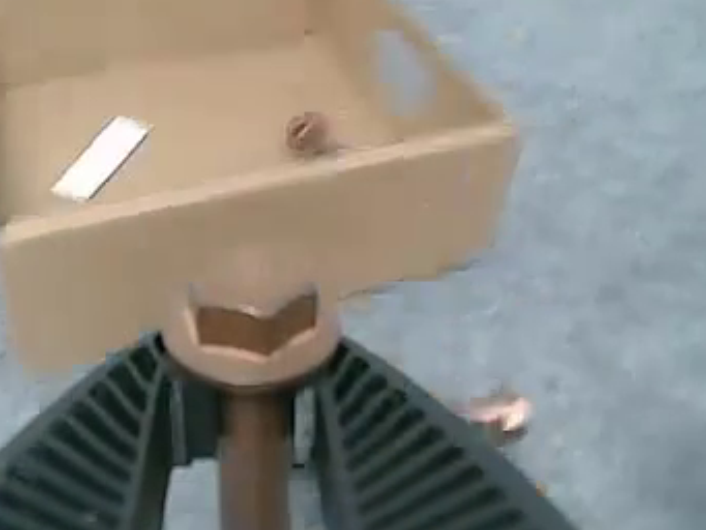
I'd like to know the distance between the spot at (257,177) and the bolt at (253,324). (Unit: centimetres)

20.9 centimetres

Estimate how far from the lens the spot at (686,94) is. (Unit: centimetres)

50.4 centimetres

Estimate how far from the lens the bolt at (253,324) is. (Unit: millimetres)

104 millimetres

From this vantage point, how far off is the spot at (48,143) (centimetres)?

41.1 centimetres

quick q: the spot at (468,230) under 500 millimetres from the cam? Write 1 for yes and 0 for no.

1

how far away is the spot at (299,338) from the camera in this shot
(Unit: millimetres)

109 millimetres

